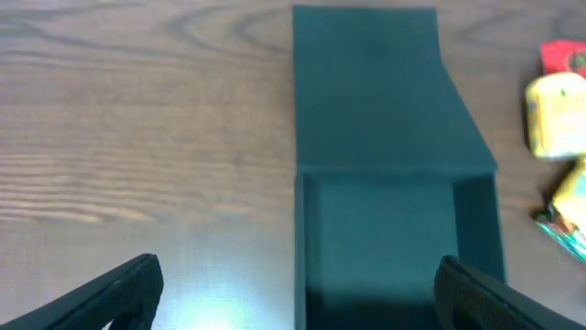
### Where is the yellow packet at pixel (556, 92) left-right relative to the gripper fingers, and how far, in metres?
Right: 0.31 m

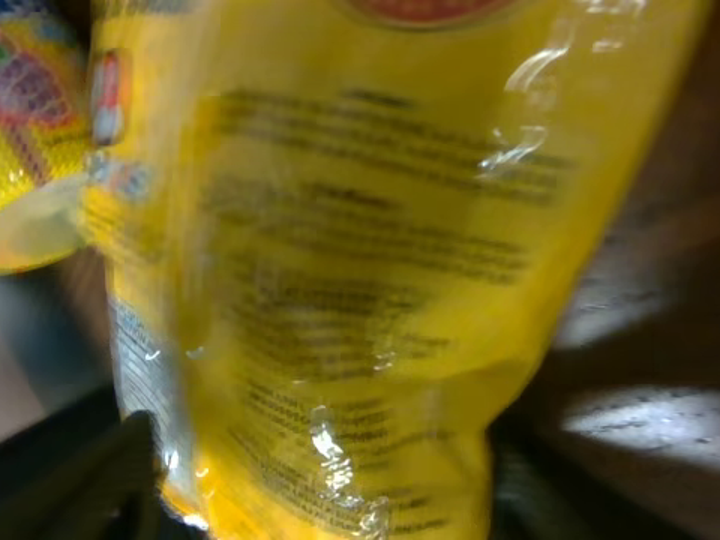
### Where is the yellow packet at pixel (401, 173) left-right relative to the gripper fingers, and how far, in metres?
Right: 0.01 m

